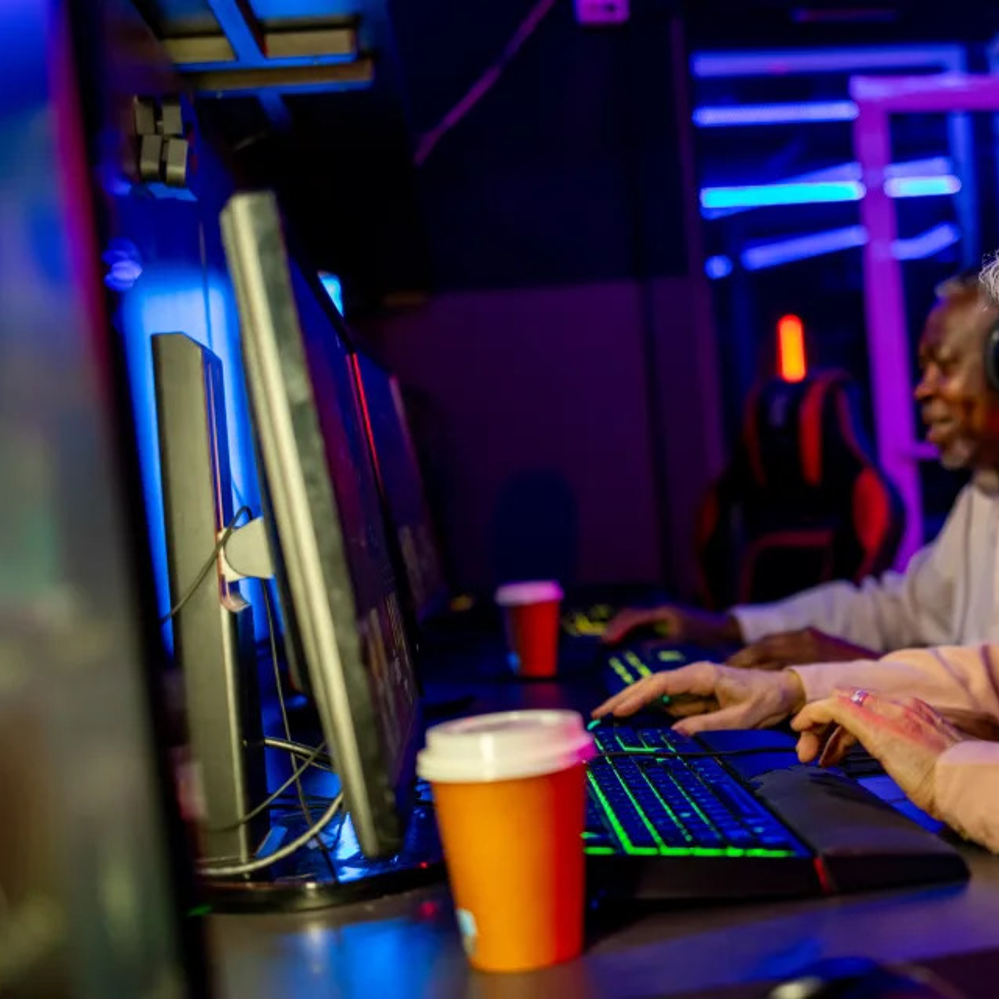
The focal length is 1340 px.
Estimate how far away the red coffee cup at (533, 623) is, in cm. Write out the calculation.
Endpoints: (529, 580), (529, 678)
Actual size ≈ 13.8 cm
Apparent size = 678 − 580 = 98 px
Distance from the camera = focal length × actual size ÷ apparent size = 1340 × 13.8 ÷ 98 = 188.7 cm
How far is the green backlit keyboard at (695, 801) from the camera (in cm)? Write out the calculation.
Endpoints: (585, 837), (801, 844)
Actual size ≈ 14.9 cm
Apparent size = √((801 − 585)² + (844 − 837)²) = 216 px
Distance from the camera = focal length × actual size ÷ apparent size = 1340 × 14.9 ÷ 216 = 92.4 cm
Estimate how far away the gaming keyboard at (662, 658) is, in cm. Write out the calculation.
Endpoints: (605, 687), (725, 651)
Actual size ≈ 17.2 cm
Apparent size = √((725 − 605)² + (687 − 651)²) = 125 px
Distance from the camera = focal length × actual size ÷ apparent size = 1340 × 17.2 ÷ 125 = 184.4 cm
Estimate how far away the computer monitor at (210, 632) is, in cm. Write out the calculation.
Endpoints: (177, 331), (240, 862)
Actual size ≈ 36.4 cm
Apparent size = √((240 − 177)² + (862 − 331)²) = 535 px
Distance from the camera = focal length × actual size ÷ apparent size = 1340 × 36.4 ÷ 535 = 91.2 cm
